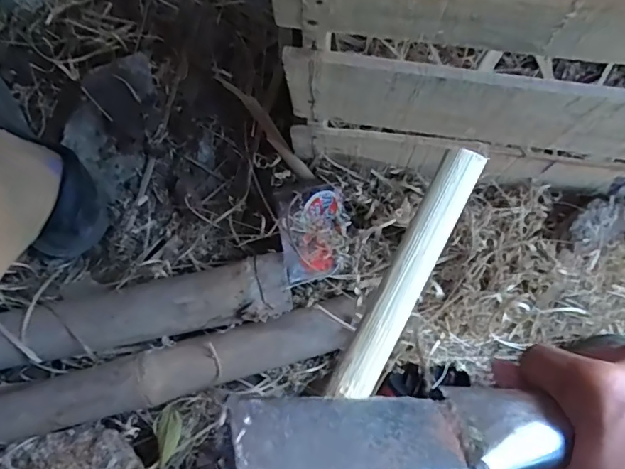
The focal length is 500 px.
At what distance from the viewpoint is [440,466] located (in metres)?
0.187

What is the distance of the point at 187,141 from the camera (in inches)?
20.58

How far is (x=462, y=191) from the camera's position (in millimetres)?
212

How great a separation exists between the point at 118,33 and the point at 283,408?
0.486 m

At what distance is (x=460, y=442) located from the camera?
19.8cm

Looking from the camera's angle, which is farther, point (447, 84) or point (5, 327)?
point (5, 327)

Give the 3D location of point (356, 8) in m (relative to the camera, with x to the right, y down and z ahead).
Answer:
(0.020, -0.106, 0.233)

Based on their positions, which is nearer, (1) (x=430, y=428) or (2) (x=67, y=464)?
(1) (x=430, y=428)

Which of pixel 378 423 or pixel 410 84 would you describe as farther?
pixel 410 84

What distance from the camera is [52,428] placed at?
434 mm

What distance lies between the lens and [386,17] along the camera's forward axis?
0.237 metres

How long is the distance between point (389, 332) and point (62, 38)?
503mm

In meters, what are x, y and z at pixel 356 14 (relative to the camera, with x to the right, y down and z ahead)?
(0.021, -0.105, 0.237)

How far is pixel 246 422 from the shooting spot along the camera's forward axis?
0.180 metres

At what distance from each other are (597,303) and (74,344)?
0.457m

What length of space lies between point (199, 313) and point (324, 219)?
142mm

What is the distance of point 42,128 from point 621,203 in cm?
57.1

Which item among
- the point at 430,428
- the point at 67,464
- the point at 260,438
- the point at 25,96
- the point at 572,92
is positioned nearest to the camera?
the point at 260,438

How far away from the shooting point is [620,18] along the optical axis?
215 millimetres

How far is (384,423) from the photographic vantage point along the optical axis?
0.641 ft

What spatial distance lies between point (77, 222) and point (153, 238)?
8.3 cm

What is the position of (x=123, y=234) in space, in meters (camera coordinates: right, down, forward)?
(-0.197, 0.000, 0.518)

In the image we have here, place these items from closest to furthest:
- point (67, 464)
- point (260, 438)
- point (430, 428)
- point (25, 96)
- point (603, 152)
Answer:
point (260, 438)
point (430, 428)
point (603, 152)
point (67, 464)
point (25, 96)
